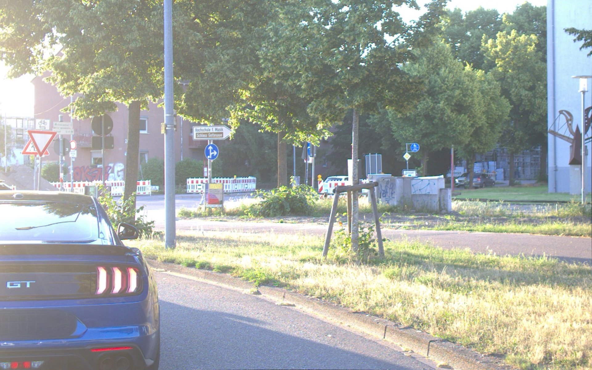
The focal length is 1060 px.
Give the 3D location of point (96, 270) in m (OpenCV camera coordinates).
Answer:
(-1.24, 0.55, 6.59)

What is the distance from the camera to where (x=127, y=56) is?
70.0 ft

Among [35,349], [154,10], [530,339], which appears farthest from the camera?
[154,10]

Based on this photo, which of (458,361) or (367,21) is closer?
(458,361)

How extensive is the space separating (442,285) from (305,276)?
219cm

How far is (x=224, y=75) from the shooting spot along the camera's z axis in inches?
848

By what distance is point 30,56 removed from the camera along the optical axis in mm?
24576

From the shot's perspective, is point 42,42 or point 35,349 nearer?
point 35,349

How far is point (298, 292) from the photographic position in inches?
517

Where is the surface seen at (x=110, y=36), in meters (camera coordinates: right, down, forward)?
(-3.63, -2.84, 20.88)

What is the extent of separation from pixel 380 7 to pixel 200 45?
6828 mm

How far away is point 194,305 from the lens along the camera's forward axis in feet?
42.2

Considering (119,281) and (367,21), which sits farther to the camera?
(367,21)

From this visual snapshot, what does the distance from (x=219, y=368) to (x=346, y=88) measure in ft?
25.6

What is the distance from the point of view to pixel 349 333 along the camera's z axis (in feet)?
35.3

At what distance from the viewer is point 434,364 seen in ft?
28.9

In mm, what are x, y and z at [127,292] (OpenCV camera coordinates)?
(-1072, 710, 6781)

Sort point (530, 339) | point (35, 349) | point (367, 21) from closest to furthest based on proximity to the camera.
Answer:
point (35, 349) → point (530, 339) → point (367, 21)

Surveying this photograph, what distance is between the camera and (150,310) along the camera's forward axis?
667cm

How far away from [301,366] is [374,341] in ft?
4.95

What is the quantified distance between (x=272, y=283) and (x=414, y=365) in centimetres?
483

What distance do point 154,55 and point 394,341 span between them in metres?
13.8

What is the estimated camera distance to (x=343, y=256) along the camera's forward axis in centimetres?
1822
